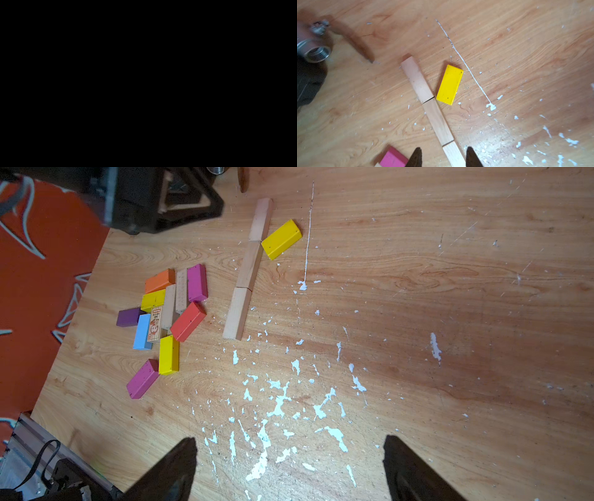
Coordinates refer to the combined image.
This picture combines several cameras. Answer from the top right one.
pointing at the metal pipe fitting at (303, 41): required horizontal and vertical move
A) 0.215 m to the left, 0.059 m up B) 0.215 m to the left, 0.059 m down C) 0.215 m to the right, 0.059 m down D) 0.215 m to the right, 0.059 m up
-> A
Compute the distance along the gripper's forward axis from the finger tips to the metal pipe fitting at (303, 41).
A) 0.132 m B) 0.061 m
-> A
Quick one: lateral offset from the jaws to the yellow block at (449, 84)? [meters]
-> 0.011 m to the right.
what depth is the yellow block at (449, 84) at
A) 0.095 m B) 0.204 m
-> B
